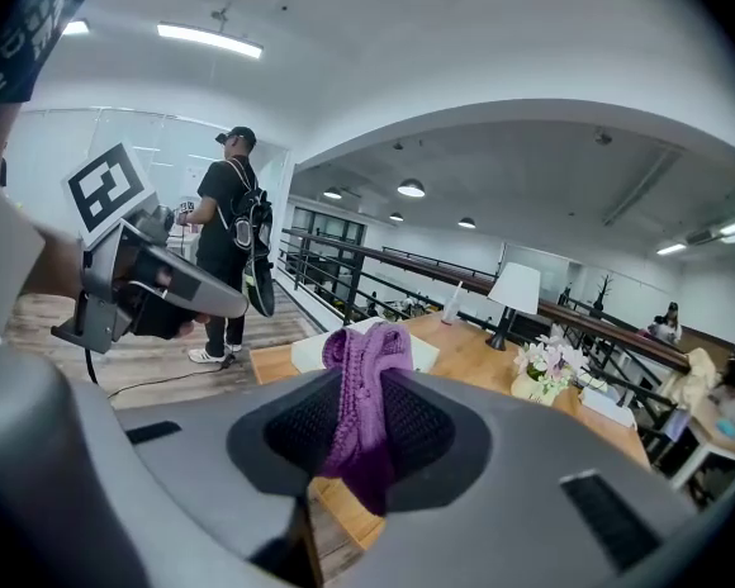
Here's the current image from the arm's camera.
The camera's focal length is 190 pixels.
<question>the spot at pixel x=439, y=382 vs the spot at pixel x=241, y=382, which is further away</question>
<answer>The spot at pixel x=241, y=382.</answer>
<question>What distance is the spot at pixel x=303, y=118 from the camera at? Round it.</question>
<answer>Around 2.46 m.</answer>
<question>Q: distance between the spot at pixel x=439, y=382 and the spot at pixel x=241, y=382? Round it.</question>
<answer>Around 1.56 m.</answer>
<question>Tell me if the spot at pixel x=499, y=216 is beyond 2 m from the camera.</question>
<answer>Yes.</answer>
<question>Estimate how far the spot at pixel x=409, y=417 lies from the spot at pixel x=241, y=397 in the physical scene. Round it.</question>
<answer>Around 0.07 m.</answer>
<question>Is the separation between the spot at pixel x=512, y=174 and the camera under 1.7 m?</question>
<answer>No.</answer>
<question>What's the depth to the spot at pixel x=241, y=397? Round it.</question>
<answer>Around 0.06 m.</answer>
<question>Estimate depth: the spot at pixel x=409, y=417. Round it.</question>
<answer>Around 0.08 m.</answer>
